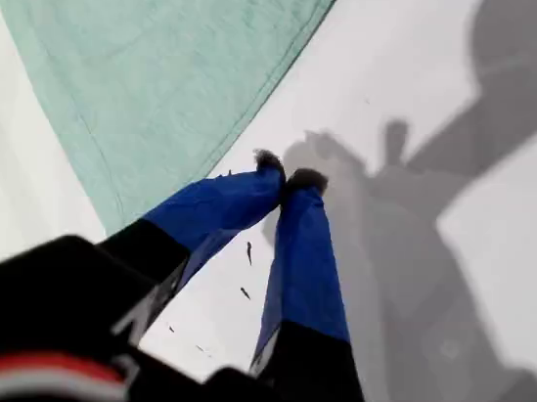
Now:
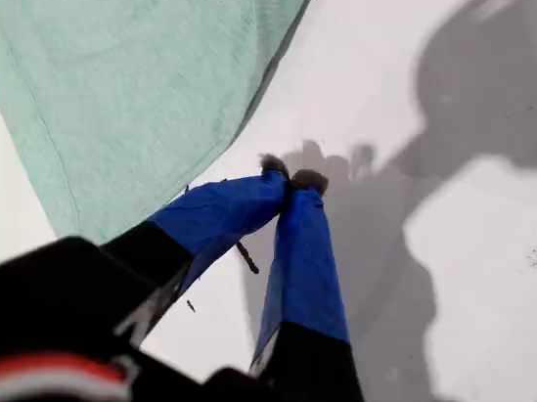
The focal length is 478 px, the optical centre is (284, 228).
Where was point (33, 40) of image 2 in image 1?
[67, 44]
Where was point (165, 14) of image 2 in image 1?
out of view
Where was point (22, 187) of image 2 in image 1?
[73, 187]
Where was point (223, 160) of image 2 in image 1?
[248, 134]
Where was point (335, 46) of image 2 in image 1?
out of view
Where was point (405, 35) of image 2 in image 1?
out of view
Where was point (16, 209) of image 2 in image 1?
[69, 210]
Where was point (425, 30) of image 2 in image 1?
out of view
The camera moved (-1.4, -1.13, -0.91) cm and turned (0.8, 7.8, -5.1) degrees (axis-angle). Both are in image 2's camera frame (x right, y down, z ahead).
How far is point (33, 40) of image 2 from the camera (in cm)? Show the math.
Match in image 1: (67, 44)
Lens distortion: small
With the camera's turn undone = (67, 44) rotated by (-0.8, -7.8, 5.1) degrees = (3, 16)
Parallax in x = 3 - 33 = -30 px
Pixels from centre = 3 - 284 = -281 px
Depth = (focal length * move right - pixels from centre * move ahead) / parallax = (478 * (-1.4) - (-281) * (-0.91)) / (-30) = (-669.2 - 255.71) / (-30) = -924.91 / (-30) = 30.8 cm
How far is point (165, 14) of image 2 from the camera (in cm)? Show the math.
Match in image 1: out of view, so can't triangulate
Estimated depth: about 23.5 cm
